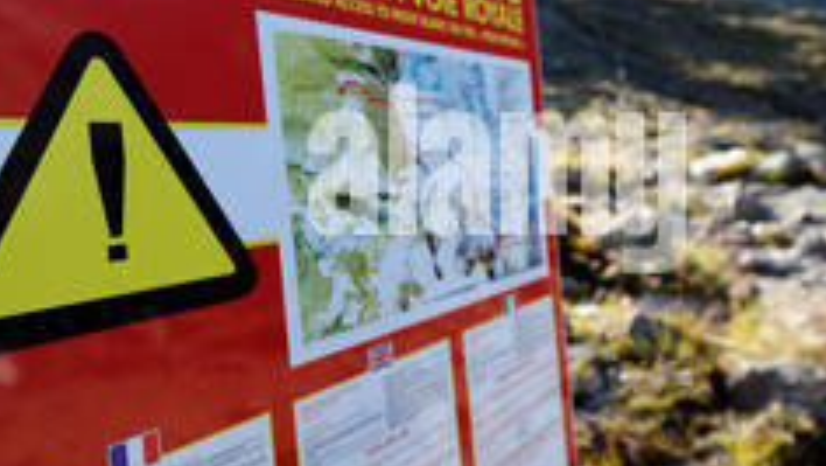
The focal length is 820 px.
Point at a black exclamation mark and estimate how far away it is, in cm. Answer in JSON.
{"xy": [110, 180], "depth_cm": 72.8}
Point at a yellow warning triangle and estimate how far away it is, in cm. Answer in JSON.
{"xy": [85, 222], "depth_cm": 71.2}
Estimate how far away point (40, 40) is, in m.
0.690
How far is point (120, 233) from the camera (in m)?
0.733
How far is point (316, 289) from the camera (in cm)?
90.2
